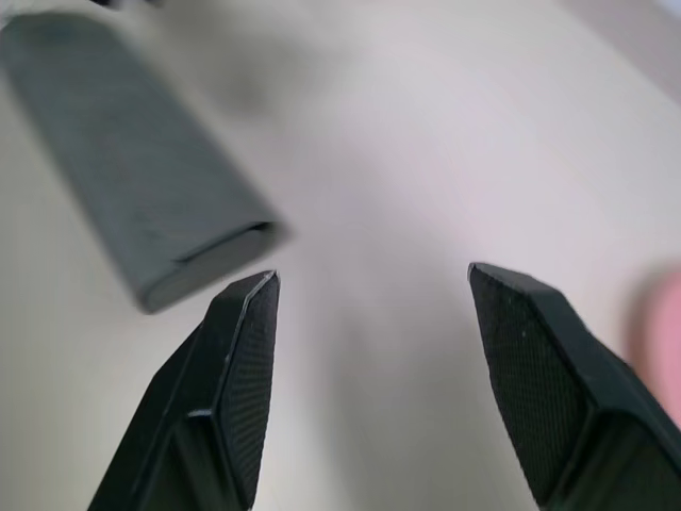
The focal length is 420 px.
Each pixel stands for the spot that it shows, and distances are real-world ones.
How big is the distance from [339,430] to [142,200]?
13.3cm

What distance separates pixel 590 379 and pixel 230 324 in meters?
0.055

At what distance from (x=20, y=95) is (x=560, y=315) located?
10.88 inches

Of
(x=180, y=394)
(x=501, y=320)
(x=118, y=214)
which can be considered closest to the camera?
(x=180, y=394)

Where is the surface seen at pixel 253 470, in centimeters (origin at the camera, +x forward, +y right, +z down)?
(7.3, -1.4, 3.8)

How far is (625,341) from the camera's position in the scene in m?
0.215

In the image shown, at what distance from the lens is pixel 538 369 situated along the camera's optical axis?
6.8 cm

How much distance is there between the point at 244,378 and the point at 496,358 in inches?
1.98

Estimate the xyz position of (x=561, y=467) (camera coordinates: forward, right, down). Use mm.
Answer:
(62, 34, 32)

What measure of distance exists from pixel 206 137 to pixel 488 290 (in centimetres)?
18.7

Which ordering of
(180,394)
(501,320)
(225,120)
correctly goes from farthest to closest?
(225,120), (501,320), (180,394)

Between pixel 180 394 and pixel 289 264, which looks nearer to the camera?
pixel 180 394

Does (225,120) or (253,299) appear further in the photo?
(225,120)

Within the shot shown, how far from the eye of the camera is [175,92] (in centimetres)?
25.1

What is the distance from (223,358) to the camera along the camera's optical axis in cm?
6.4

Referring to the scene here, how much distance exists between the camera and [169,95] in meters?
0.240

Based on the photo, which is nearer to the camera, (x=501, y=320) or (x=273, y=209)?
(x=501, y=320)

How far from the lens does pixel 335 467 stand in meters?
0.148

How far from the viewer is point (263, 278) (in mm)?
89

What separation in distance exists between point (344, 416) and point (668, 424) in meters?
0.119

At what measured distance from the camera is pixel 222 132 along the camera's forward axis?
0.795 ft

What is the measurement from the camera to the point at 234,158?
0.233 m

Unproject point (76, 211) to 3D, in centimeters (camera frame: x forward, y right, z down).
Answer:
(19.5, -12.2, -2.0)
